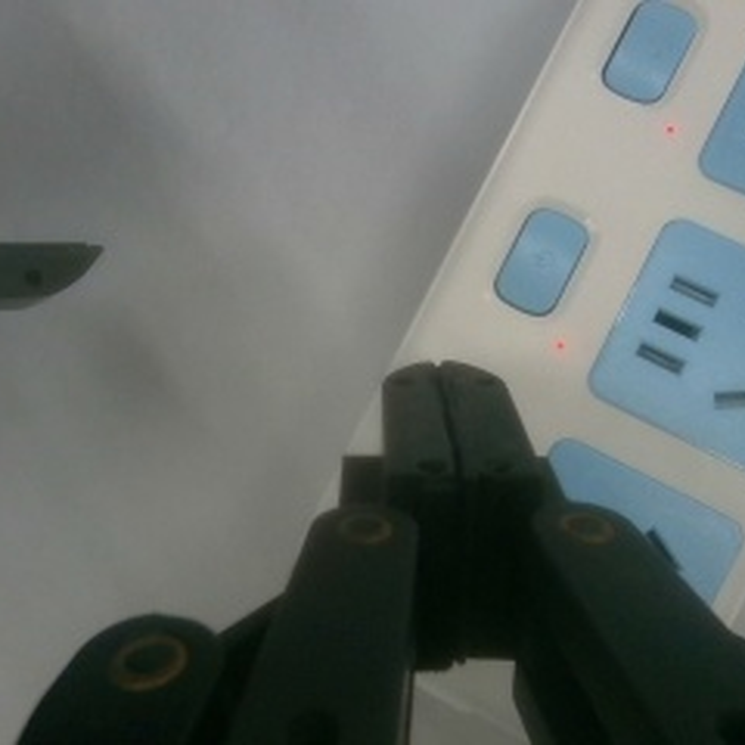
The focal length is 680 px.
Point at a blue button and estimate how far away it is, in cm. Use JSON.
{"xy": [647, 60], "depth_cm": 11.8}
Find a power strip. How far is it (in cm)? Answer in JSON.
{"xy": [734, 159], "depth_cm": 11.4}
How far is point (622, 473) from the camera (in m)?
0.113
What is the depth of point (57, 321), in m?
0.160
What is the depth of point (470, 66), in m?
0.151
